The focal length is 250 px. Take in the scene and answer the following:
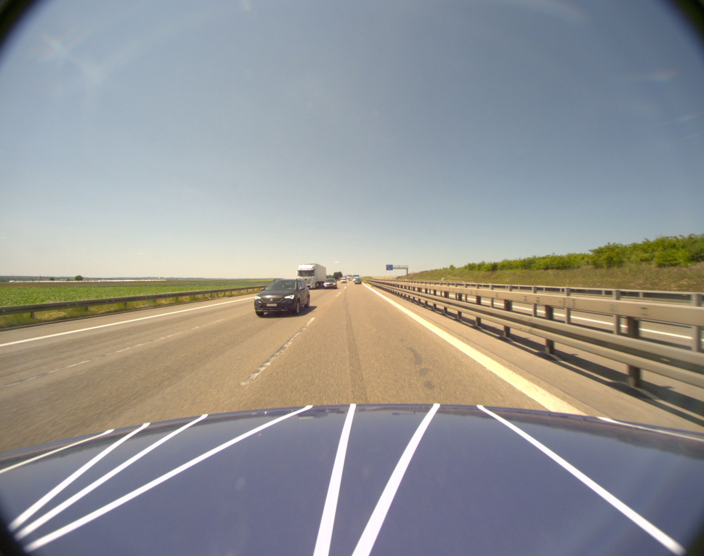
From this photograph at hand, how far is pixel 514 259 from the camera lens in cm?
5159

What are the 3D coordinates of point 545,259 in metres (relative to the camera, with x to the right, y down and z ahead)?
(35.48, -4.00, 45.73)

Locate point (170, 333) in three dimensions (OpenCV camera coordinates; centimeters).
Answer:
(-611, 175, 824)

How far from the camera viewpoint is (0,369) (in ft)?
16.6

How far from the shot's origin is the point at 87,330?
364 inches

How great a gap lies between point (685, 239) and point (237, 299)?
4583 cm

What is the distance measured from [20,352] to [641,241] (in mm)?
48223

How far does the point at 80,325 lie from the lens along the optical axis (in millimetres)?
10355

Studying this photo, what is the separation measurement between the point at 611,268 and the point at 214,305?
1704 inches

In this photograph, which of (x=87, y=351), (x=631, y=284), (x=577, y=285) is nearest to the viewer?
(x=87, y=351)

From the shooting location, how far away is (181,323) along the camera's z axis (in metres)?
10.1

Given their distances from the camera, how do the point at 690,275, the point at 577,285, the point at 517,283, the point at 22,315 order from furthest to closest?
the point at 517,283, the point at 577,285, the point at 690,275, the point at 22,315

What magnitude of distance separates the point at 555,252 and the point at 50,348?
53.3 m

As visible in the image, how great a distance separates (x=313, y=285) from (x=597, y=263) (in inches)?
1508

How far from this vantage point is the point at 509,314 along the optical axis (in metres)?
9.86

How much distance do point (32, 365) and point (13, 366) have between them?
1.32 feet

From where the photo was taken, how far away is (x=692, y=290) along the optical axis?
20.6 m

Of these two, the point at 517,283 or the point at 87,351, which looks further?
the point at 517,283

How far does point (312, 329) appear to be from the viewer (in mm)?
8102

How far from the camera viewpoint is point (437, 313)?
11.2 m

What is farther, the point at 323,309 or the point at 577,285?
the point at 577,285

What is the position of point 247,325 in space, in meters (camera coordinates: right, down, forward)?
(-4.00, 1.68, 9.35)

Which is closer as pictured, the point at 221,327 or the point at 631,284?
the point at 221,327
